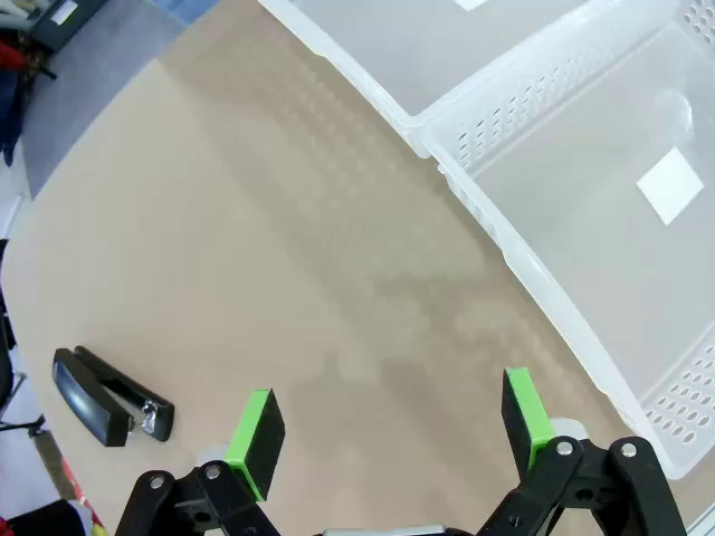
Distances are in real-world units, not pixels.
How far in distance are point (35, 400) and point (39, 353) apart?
5.823 feet

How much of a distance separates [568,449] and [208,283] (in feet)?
0.822

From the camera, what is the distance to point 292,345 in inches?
10.13

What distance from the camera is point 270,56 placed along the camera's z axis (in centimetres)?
28.5

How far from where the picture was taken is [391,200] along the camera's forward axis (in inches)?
9.97

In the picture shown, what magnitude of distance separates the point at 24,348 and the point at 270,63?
0.381m

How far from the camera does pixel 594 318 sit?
21.7cm

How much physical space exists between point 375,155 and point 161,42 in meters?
1.869

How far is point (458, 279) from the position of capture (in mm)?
239

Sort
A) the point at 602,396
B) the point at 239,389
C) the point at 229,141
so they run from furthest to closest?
the point at 229,141 → the point at 239,389 → the point at 602,396

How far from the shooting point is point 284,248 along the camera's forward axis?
10.44 inches

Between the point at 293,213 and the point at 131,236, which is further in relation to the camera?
the point at 131,236

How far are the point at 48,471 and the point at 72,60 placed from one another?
217.3 cm

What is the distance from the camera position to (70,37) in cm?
174.5

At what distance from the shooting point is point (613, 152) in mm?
223

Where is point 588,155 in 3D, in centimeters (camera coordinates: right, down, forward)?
(14.8, -7.7, 22.7)

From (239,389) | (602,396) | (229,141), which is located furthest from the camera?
(229,141)

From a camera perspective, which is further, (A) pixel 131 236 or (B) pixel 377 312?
(A) pixel 131 236

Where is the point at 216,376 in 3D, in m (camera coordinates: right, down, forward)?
(-0.101, 0.072, 0.267)

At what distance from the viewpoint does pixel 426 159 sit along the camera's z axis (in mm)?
251

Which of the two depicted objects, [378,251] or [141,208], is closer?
[378,251]

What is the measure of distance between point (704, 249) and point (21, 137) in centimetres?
283.7

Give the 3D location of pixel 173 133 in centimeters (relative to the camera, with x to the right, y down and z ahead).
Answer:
(-15.3, -11.7, 29.8)
